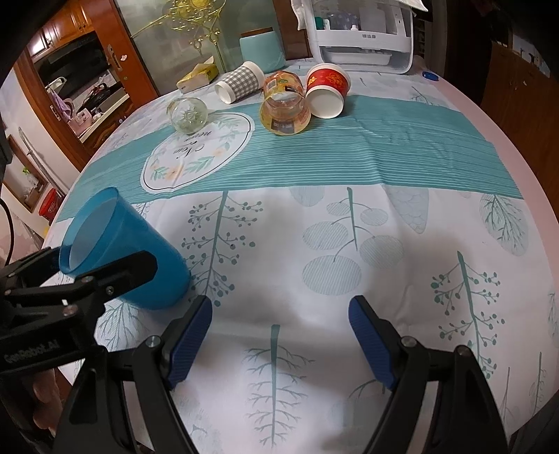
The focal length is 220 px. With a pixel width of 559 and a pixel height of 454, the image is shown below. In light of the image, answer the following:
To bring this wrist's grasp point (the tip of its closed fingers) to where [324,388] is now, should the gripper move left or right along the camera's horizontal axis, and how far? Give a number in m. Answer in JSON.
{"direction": "right", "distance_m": 0.029}

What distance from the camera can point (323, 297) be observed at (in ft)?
0.49

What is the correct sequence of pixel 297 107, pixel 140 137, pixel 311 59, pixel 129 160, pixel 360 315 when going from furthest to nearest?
pixel 311 59
pixel 140 137
pixel 129 160
pixel 297 107
pixel 360 315

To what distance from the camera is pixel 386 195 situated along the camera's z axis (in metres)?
0.18

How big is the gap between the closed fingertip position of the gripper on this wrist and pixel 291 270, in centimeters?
3.9

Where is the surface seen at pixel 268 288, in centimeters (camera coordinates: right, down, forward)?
(-0.9, 3.7, 16.1)

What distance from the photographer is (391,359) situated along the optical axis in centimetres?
6.6

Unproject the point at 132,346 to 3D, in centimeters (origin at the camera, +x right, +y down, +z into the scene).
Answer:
(-14.2, 10.2, 15.0)

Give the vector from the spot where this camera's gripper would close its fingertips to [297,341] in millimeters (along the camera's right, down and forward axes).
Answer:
(11, 33, 7)

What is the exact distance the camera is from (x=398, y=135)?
22.5 centimetres

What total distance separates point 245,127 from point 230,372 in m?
0.31

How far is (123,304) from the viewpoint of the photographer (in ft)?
0.57

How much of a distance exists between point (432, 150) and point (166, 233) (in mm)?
335

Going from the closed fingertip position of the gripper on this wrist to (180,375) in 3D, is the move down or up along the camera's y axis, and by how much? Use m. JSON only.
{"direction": "down", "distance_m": 0.021}

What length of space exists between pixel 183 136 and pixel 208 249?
26.1cm

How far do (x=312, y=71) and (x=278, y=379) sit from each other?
380mm

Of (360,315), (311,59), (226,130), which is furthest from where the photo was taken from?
(311,59)

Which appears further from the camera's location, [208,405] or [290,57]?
[290,57]

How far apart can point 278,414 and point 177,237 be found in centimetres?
18.6

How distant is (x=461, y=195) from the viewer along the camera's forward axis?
16.6 cm

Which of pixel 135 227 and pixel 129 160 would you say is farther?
pixel 129 160

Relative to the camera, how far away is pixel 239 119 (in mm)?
310

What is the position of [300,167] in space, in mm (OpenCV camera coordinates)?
(22, -78, 221)

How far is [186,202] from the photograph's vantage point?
228mm

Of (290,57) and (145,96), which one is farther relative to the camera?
(145,96)

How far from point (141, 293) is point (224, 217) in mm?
109

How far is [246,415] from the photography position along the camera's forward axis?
0.372ft
